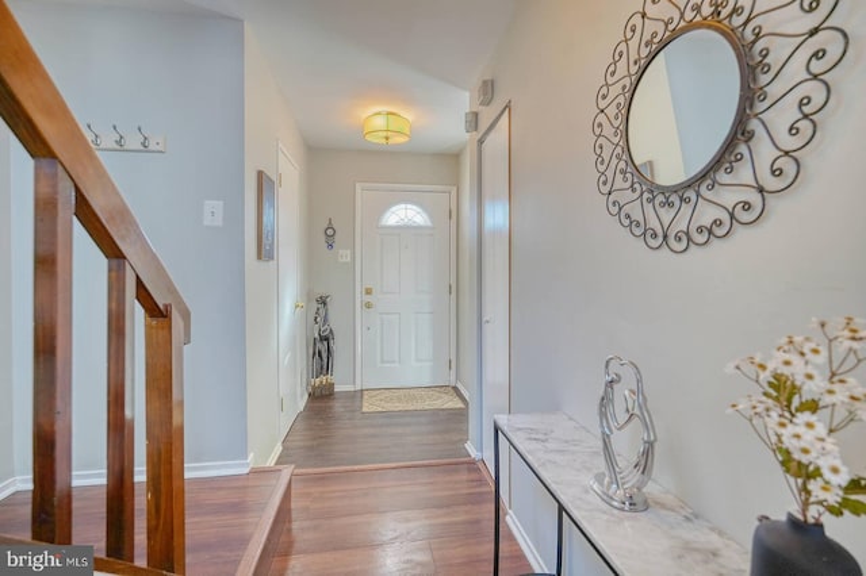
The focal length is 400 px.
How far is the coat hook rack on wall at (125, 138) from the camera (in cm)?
188.1
